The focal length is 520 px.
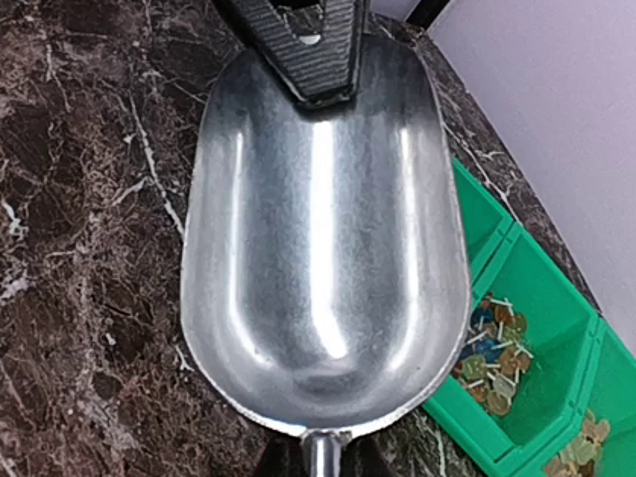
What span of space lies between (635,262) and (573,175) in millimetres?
149

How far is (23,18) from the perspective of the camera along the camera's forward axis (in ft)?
1.258

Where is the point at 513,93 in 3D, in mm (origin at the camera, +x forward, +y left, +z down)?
(727, -297, -215)

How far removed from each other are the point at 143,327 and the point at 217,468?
0.095m

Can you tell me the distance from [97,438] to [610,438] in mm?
444

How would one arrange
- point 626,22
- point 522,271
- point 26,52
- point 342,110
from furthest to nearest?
point 626,22 > point 522,271 > point 26,52 > point 342,110

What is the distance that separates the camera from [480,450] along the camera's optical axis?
33.0 cm

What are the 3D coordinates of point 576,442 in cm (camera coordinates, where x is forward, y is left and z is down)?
(41.4, -23.4, 19.1)

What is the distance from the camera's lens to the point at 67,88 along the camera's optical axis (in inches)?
14.56

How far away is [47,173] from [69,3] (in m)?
0.212

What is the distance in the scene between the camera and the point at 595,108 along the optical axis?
61.8 cm

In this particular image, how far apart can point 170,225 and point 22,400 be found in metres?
0.160

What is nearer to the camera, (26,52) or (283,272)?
(283,272)

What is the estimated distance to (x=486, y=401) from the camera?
39.1 centimetres

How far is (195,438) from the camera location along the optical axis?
0.918 feet

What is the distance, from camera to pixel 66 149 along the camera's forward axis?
0.341m

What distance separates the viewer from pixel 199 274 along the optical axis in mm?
104

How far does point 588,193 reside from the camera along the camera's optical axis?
0.636m

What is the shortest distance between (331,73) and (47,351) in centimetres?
22.8

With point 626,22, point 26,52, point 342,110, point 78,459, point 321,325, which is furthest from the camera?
point 626,22

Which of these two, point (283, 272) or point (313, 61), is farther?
point (313, 61)

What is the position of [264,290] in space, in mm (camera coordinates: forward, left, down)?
(110, 11, 11)

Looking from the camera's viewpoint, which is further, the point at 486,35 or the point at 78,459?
the point at 486,35
